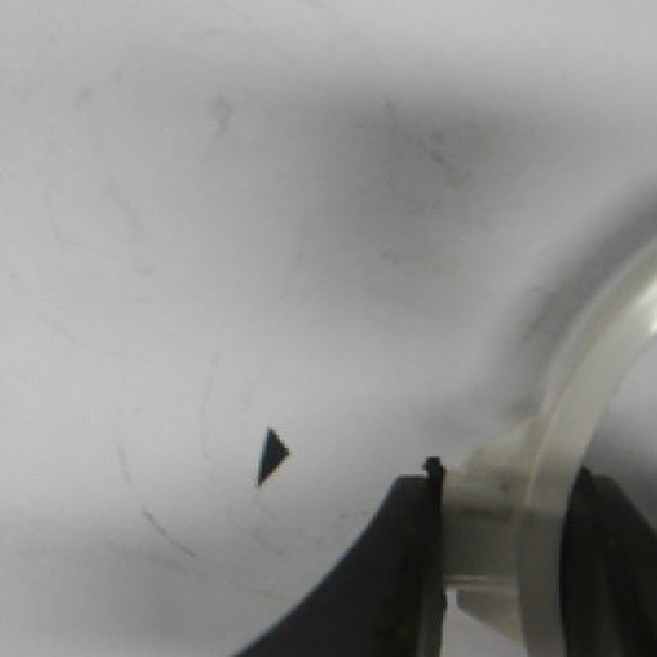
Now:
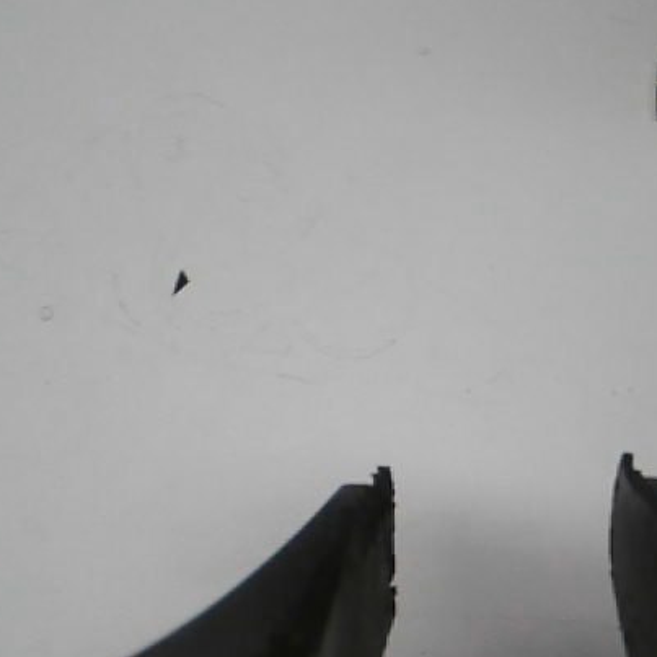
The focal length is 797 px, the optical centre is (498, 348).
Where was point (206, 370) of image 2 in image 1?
hidden
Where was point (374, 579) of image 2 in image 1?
on the gripper
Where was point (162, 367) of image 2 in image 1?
hidden
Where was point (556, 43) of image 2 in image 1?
out of view
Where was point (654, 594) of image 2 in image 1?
on the gripper
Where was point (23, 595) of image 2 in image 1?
out of view
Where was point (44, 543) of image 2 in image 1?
out of view
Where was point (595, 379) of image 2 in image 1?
out of view
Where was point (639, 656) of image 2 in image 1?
on the gripper
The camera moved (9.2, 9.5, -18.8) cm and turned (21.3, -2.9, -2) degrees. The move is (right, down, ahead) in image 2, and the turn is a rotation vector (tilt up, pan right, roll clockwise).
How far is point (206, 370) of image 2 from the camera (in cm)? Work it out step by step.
Match in image 1: hidden, so can't triangulate
Depth ≈ 30.3 cm
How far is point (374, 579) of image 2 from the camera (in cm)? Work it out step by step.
Match in image 1: it moves with the camera, so can't triangulate
Depth ≈ 11.0 cm
